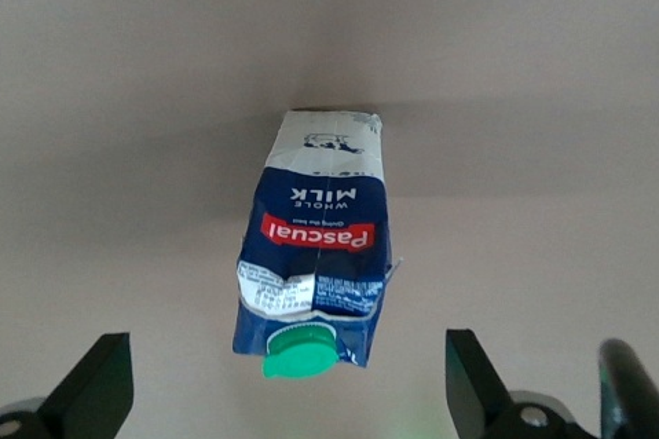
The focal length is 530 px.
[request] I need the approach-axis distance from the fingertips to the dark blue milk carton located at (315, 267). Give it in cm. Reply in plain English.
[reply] Something like 7.3 centimetres.
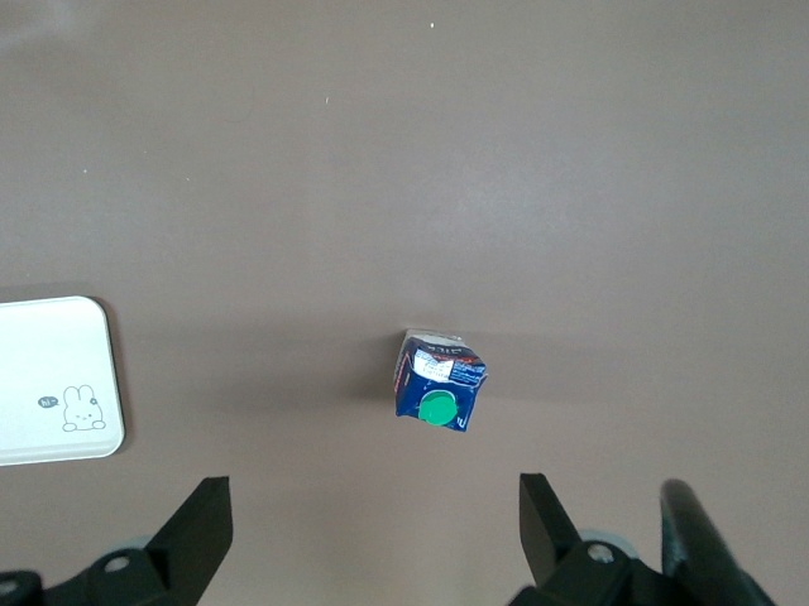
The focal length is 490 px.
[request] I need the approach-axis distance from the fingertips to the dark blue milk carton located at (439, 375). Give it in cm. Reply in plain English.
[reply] Something like 26.9 centimetres.
